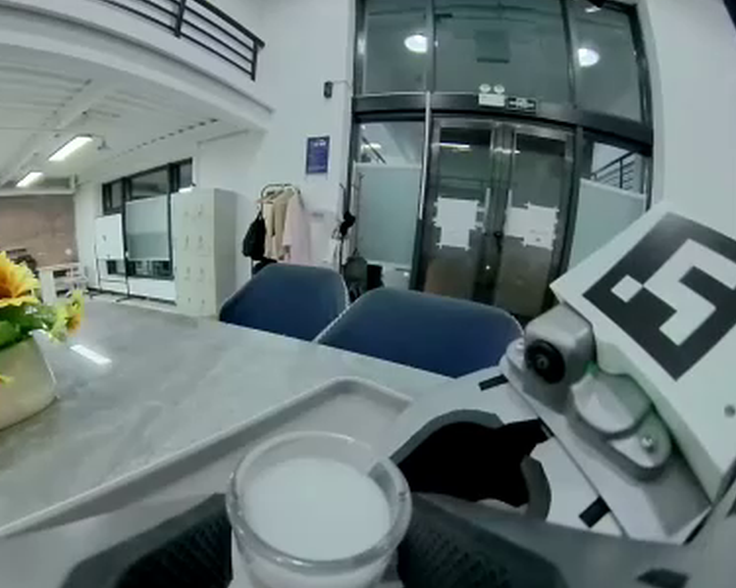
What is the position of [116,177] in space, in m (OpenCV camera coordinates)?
(-5.003, -2.710, 4.796)

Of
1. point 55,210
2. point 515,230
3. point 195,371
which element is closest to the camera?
point 195,371

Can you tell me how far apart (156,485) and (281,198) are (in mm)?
3416

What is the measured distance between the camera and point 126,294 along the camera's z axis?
4.889 m

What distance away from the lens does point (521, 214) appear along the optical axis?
10.984 ft

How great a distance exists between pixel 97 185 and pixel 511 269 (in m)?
7.832

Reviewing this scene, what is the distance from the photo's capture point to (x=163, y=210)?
4674 millimetres

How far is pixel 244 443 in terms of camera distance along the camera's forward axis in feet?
0.615

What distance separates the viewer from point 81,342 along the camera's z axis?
36.6 centimetres

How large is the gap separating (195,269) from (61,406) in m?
4.128

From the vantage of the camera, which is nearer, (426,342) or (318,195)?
(426,342)

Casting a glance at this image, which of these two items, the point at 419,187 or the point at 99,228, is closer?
the point at 419,187

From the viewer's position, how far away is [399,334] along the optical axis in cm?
52.4

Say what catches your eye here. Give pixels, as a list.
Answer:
- pale vase (0, 396)

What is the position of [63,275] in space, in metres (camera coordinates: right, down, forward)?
(-6.760, -0.797, 4.704)

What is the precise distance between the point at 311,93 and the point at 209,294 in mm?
2969

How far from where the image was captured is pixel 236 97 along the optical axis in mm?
3034

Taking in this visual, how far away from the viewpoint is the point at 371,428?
0.245 metres
